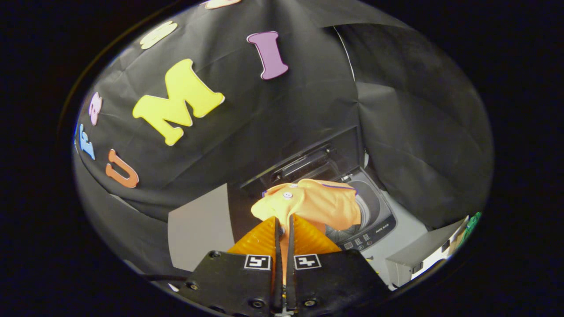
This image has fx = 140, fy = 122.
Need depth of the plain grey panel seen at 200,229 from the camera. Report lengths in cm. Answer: 29.1 centimetres.
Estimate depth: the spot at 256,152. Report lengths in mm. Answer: 797 millimetres.
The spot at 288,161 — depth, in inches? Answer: 14.1 inches.
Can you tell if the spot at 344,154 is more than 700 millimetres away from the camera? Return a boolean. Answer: False
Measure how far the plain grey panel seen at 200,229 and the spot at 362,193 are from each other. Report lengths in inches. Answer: 21.5 inches.
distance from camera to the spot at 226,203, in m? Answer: 0.328 metres.
